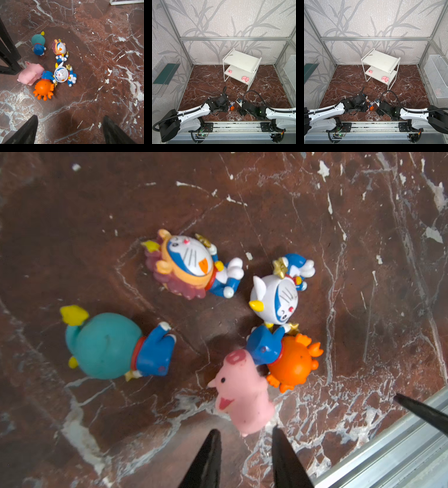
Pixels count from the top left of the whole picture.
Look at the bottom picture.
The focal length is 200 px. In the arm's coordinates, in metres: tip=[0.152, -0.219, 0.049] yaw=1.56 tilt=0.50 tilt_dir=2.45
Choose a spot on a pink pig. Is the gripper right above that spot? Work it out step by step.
Pink pig: at (241, 393)
Where the gripper would land: (234, 423)
Gap right in the picture: about 0.003 m
Gap up in the picture: about 0.017 m
Picture right, in the arm's axes = (cos(yaw), sin(yaw)) = (cos(1.56), sin(1.56)) = (0.011, 1.000)
Picture up, in the arm's axes = (-sin(yaw), cos(yaw)) = (-1.000, 0.011)
Move = gap right * picture right + gap up * picture up = 0.003 * (0.011, 1.000) + 0.017 * (-1.000, 0.011) = (-0.017, 0.003) m
Goal = tip + move = (0.152, -0.219) + (-0.017, 0.003) = (0.135, -0.216) m
Length of the move = sqrt((-0.017)^2 + 0.003^2) = 0.017 m
Lined up (within 0.02 m)? 0.017 < 0.02, so yes
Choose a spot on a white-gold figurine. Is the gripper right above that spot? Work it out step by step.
White-gold figurine: at (274, 300)
Where the gripper would land: (234, 423)
Gap right in the picture: about 0.023 m
Gap up in the picture: about 0.063 m
Picture right, in the arm's axes = (cos(yaw), sin(yaw)) = (cos(1.56), sin(1.56)) = (0.011, 1.000)
Picture up, in the arm's axes = (-sin(yaw), cos(yaw)) = (-1.000, 0.011)
Move = gap right * picture right + gap up * picture up = 0.023 * (0.011, 1.000) + 0.063 * (-1.000, 0.011) = (-0.063, 0.024) m
Goal = tip + move = (0.152, -0.219) + (-0.063, 0.024) = (0.089, -0.195) m
Length of the move = sqrt((-0.063)^2 + 0.024^2) = 0.067 m
Lined up (within 0.02 m)? 0.067 >= 0.02, so no
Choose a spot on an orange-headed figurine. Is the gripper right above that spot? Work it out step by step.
Orange-headed figurine: at (293, 362)
Where the gripper would land: (234, 423)
Gap right in the picture: about 0.038 m
Gap up in the picture: about 0.029 m
Picture right, in the arm's axes = (cos(yaw), sin(yaw)) = (cos(1.56), sin(1.56)) = (0.011, 1.000)
Picture up, in the arm's axes = (-sin(yaw), cos(yaw)) = (-1.000, 0.011)
Move = gap right * picture right + gap up * picture up = 0.038 * (0.011, 1.000) + 0.029 * (-1.000, 0.011) = (-0.029, 0.038) m
Goal = tip + move = (0.152, -0.219) + (-0.029, 0.038) = (0.123, -0.181) m
Length of the move = sqrt((-0.029)^2 + 0.038^2) = 0.048 m
Lined up (within 0.02 m)? 0.048 >= 0.02, so no
